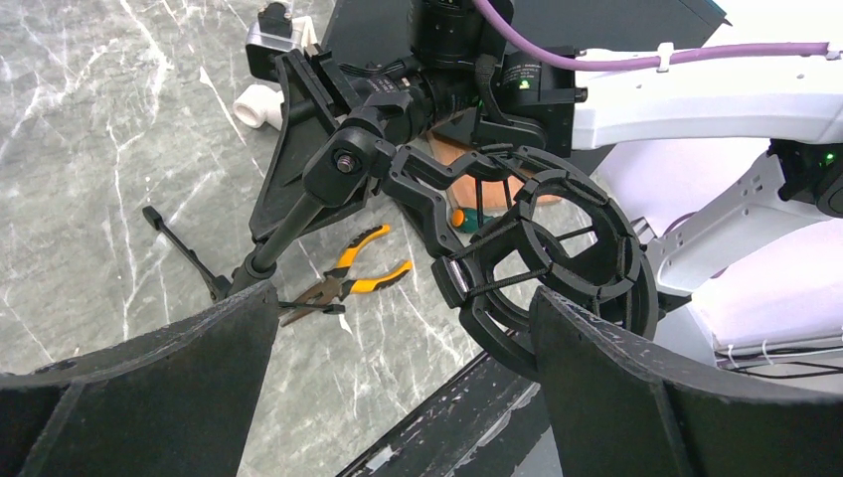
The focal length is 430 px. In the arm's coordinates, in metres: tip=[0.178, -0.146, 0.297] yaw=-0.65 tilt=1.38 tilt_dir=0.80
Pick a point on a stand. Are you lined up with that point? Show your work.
Stand: at (287, 231)
Where the gripper would land, going straight down: (244, 386)
Gap right in the picture: about -0.021 m (measured parallel to the ground, though from here the point appears right of the landing spot)
Gap up in the picture: about 0.064 m
Picture right, in the arm's axes = (cos(yaw), sin(yaw)) = (cos(-0.65), sin(-0.65)) = (0.796, -0.605)
Picture up, in the arm's axes = (-sin(yaw), cos(yaw)) = (0.605, 0.796)
Move = gap right * picture right + gap up * picture up = -0.021 * (0.796, -0.605) + 0.064 * (0.605, 0.796) = (0.022, 0.064) m
Target = tip + move = (0.178, -0.146) + (0.022, 0.064) = (0.200, -0.082) m
Distance to move = sqrt(0.022^2 + 0.064^2) = 0.068 m
Lined up (within 0.02 m)? 0.068 >= 0.02, so no
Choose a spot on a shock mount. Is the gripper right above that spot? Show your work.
Shock mount: at (493, 323)
Where the gripper would land, going straight down: (244, 386)
Gap right in the picture: about 0.034 m
Gap up in the picture: about -0.008 m (measured parallel to the ground, though from here the point appears above the landing spot)
Picture right, in the arm's axes = (cos(yaw), sin(yaw)) = (cos(-0.65), sin(-0.65)) = (0.796, -0.605)
Picture up, in the arm's axes = (-sin(yaw), cos(yaw)) = (0.605, 0.796)
Move = gap right * picture right + gap up * picture up = 0.034 * (0.796, -0.605) + (-0.008) * (0.605, 0.796) = (0.022, -0.027) m
Target = tip + move = (0.178, -0.146) + (0.022, -0.027) = (0.200, -0.173) m
Distance to move = sqrt(0.022^2 + (-0.027)^2) = 0.035 m
Lined up (within 0.02 m)? 0.035 >= 0.02, so no
